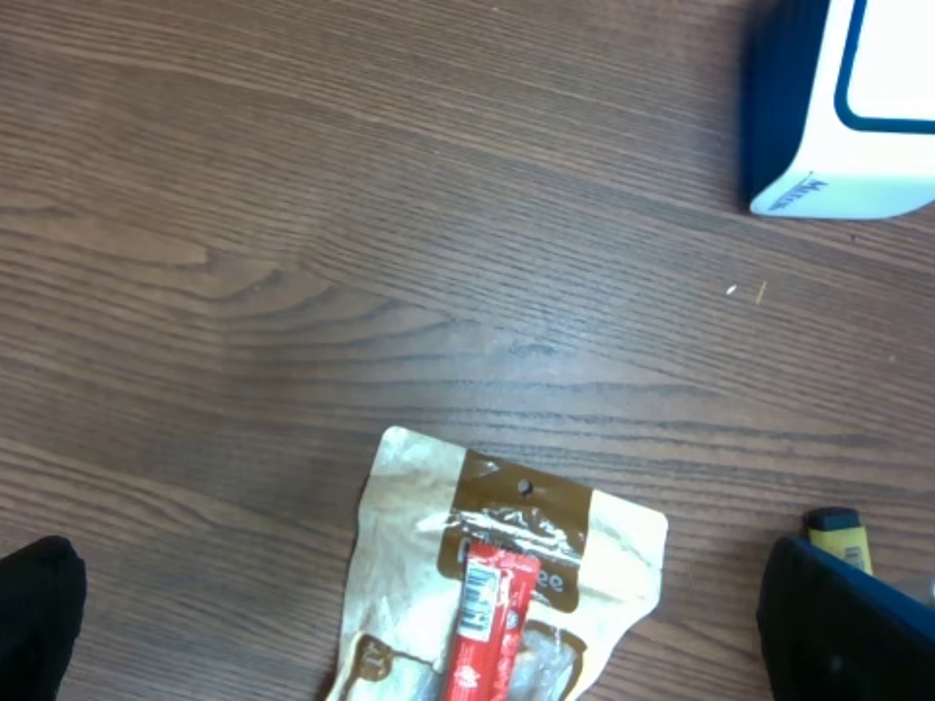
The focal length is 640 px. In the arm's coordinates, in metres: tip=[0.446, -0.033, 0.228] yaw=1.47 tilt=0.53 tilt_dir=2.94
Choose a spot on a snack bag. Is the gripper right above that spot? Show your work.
Snack bag: pixel (462, 513)
Going straight down, the gripper lands at: (384, 449)
Gap right in the image ≈ 0.039 m
Gap up in the image ≈ -0.029 m
Image right, in the arm's axes = (cos(yaw), sin(yaw)) = (cos(1.47), sin(1.47)) = (0.101, 0.995)
Image up, in the arm's axes = (-sin(yaw), cos(yaw)) = (-0.995, 0.101)
Move = gap right × image right + gap up × image up = 0.039 × (0.101, 0.995) + (-0.029) × (-0.995, 0.101) = (0.033, 0.036) m
Target = tip + move = (0.446, -0.033) + (0.033, 0.036) = (0.479, 0.003) m
Distance to move = √(0.033² + 0.036²) = 0.049 m
Lined up (within 0.02 m)? 0.049 ≥ 0.02, so no
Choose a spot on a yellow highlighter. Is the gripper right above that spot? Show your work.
Yellow highlighter: pixel (834, 526)
Going straight down, the gripper lands at: (384, 449)
Gap right in the image ≈ 0.235 m
Gap up in the image ≈ -0.039 m
Image right, in the arm's axes = (cos(yaw), sin(yaw)) = (cos(1.47), sin(1.47)) = (0.101, 0.995)
Image up, in the arm's axes = (-sin(yaw), cos(yaw)) = (-0.995, 0.101)
Move = gap right × image right + gap up × image up = 0.235 × (0.101, 0.995) + (-0.039) × (-0.995, 0.101) = (0.063, 0.230) m
Target = tip + move = (0.446, -0.033) + (0.063, 0.230) = (0.509, 0.197) m
Distance to move = √(0.063² + 0.230²) = 0.238 m
Lined up (within 0.02 m)? 0.238 ≥ 0.02, so no
